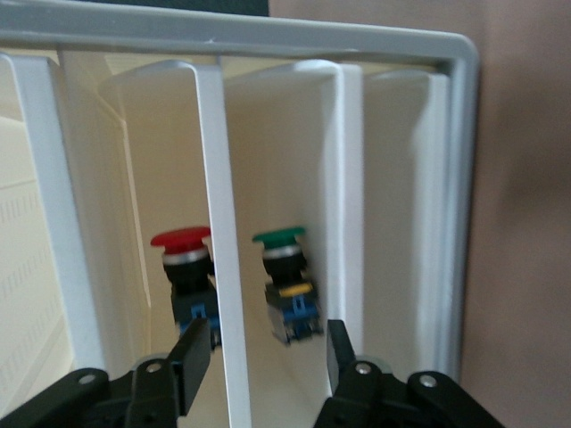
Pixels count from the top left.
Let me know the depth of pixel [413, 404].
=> 0.102 metres
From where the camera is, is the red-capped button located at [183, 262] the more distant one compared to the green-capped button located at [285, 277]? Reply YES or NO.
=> NO
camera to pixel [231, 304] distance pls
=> 0.171 metres
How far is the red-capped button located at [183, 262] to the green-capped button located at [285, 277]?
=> 0.074 metres
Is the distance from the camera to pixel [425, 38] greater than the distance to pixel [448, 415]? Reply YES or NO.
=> YES
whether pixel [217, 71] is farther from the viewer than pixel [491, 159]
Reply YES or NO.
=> NO
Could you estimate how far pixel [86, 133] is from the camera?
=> 0.169 metres
